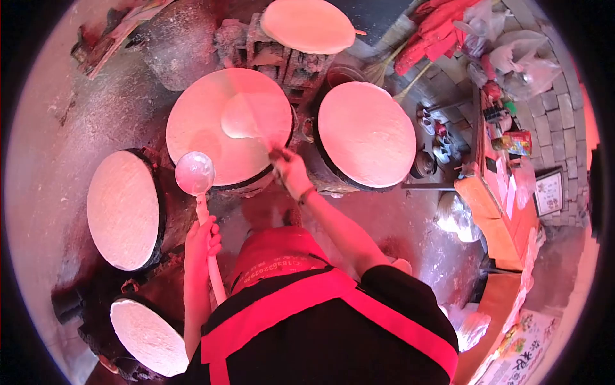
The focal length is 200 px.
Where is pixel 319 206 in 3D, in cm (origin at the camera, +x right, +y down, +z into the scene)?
(3.4, 2.7, 43.1)

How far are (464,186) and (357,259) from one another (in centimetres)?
104.3

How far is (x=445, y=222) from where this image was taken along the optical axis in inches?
60.60

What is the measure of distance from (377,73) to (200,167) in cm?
160.8

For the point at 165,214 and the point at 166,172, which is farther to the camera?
the point at 166,172

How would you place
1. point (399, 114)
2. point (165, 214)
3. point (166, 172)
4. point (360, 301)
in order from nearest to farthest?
point (360, 301), point (165, 214), point (166, 172), point (399, 114)

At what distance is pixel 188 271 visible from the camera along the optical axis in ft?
0.915

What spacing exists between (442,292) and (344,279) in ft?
7.667

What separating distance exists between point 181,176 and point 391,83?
1899mm

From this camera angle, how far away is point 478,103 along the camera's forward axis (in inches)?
33.59

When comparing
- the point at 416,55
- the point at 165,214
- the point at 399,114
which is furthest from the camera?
the point at 416,55

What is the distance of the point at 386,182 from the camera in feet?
1.985

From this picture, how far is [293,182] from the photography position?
44.2 cm

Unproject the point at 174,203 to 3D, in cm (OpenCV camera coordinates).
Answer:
(-45.6, 3.0, 58.3)

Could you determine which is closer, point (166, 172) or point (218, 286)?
point (218, 286)

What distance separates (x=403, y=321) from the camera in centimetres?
16.8

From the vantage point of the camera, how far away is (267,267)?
427 mm

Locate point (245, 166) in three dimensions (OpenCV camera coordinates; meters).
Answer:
(-0.155, -0.074, 0.496)

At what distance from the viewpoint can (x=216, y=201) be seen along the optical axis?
4.022 ft

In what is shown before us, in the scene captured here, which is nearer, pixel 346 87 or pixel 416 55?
pixel 346 87

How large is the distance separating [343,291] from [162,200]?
515 mm

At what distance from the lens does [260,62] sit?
733 mm

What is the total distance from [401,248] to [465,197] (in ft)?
2.508
